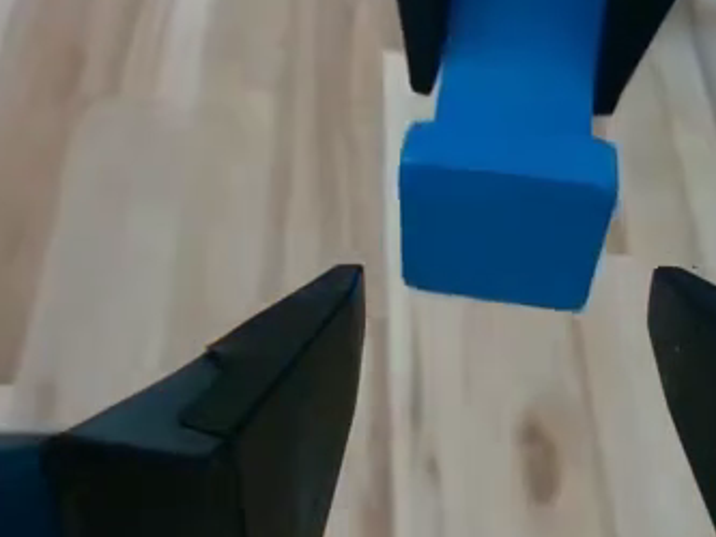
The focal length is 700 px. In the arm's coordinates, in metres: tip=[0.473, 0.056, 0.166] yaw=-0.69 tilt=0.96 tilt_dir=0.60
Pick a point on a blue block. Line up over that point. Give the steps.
Blue block: pixel (506, 164)
Going straight down, the gripper lands at: (305, 479)
Gap right in the image ≈ -0.011 m (as if seen from straight overhead; perspective puts the point's pixel right of the landing spot)
Gap up in the image ≈ 0.012 m
Image right, in the arm's axes = (cos(yaw), sin(yaw)) = (cos(-0.69), sin(-0.69)) = (0.771, -0.637)
Image up, in the arm's axes = (-sin(yaw), cos(yaw)) = (0.637, 0.771)
Move = gap right * image right + gap up * image up = -0.011 * (0.771, -0.637) + 0.012 * (0.637, 0.771) = (-0.001, 0.016) m
New position = tip + move = (0.473, 0.056) + (-0.001, 0.016) = (0.472, 0.072) m
Distance to move = sqrt((-0.001)^2 + 0.016^2) = 0.016 m
Lined up already (within 0.02 m)? 0.016 < 0.02, so yes
